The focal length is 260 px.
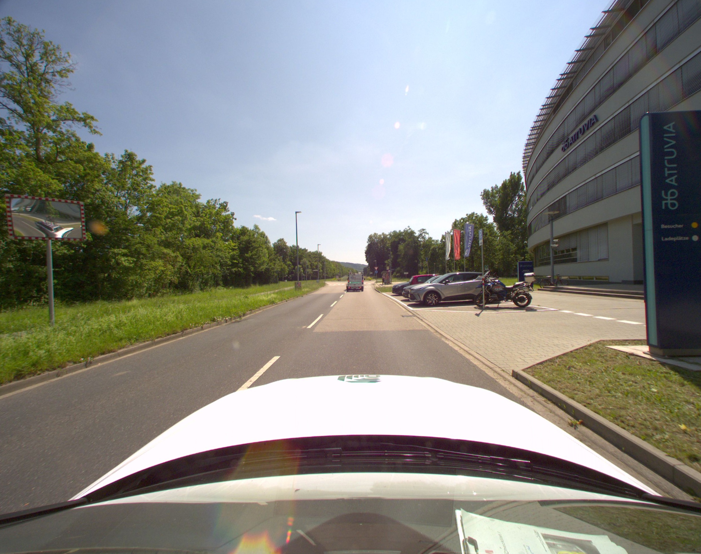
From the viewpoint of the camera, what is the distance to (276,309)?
47.7 feet

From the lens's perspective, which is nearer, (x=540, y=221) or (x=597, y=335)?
(x=597, y=335)

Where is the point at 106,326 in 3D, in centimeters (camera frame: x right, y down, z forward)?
(-591, 121, 622)

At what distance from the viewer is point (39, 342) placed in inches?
196

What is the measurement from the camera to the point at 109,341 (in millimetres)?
5991

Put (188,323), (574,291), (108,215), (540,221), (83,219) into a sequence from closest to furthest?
(83,219) < (188,323) < (574,291) < (108,215) < (540,221)

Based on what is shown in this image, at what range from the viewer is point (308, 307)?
1420 cm

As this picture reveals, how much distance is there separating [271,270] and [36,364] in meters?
45.4

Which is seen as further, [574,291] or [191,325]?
[574,291]

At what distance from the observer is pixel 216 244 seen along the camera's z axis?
34.7 metres

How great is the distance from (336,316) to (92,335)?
6.74m

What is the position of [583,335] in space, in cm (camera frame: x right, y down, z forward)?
(515, 132, 591)

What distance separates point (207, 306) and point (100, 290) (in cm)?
1706

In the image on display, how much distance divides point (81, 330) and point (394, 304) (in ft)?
38.9

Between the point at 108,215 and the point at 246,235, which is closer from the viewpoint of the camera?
the point at 108,215

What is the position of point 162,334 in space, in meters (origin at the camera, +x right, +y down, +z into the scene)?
(-5.31, 1.60, 7.23)

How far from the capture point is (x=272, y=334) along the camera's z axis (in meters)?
7.40

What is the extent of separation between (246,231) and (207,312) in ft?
124

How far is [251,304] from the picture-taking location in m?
13.7

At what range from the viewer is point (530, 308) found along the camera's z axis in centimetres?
1006

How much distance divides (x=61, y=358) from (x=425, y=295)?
1173 centimetres

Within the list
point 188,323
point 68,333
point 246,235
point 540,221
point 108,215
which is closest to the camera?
point 68,333

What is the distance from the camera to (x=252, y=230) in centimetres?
4734
